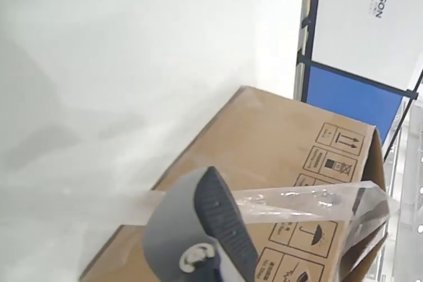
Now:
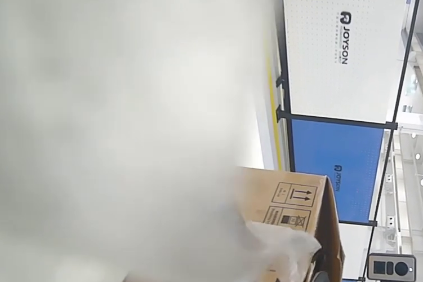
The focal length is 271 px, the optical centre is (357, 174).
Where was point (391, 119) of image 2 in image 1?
[413, 88]
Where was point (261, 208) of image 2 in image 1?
[303, 146]
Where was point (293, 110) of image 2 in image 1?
[314, 57]
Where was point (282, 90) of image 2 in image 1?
[306, 32]
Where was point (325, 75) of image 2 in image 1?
[355, 26]
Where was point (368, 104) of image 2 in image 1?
[392, 67]
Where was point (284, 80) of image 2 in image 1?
[310, 22]
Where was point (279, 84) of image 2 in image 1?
[304, 26]
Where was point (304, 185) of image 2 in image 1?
[351, 131]
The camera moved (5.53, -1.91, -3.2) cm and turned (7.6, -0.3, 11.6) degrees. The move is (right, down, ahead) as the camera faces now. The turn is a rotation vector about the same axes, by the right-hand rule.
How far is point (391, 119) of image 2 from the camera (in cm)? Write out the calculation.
Match in image 1: (413, 88)
Lens distortion: small
Corrected for the turn = (413, 88) rotated by (-7.6, 0.3, -11.6) degrees = (398, 117)
Shift in x = 398 - 391 = 7 px, too small to triangulate
Depth ~ 260.4 cm
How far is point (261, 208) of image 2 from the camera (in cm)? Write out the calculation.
Match in image 1: (303, 146)
Lens distortion: small
Corrected for the turn = (303, 146) rotated by (-7.6, 0.3, -11.6) degrees = (304, 193)
Shift in x = 304 - 261 = 43 px
Pixels from centre = 304 - 357 = -53 px
Depth = (focal length * move right - pixels from centre * move ahead) / shift = (271 * 5.53 - (-53) * (-3.2)) / 43 = (1498.63 - 169.6) / 43 = 1329.03 / 43 = 30.9 cm
